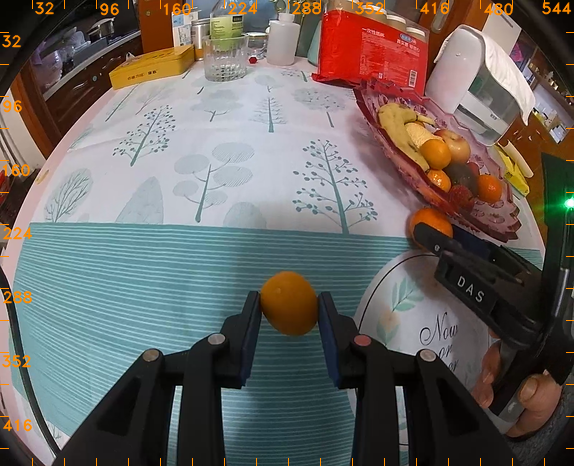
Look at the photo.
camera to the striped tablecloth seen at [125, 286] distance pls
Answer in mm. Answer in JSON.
{"answer_mm": 141}
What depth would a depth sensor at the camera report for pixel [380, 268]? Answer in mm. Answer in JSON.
{"answer_mm": 179}
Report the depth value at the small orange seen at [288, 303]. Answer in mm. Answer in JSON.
{"answer_mm": 105}
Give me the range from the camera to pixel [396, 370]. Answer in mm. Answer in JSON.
{"answer_mm": 61}
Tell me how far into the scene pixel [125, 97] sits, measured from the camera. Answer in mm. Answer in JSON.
{"answer_mm": 265}
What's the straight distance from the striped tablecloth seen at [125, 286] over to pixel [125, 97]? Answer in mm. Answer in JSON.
{"answer_mm": 380}
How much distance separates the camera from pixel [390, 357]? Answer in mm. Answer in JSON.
{"answer_mm": 62}
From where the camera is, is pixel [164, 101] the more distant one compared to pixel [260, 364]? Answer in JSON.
{"answer": true}
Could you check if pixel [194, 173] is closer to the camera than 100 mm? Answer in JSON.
{"answer": false}
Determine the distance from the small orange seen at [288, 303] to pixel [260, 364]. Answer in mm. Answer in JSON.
{"answer_mm": 64}
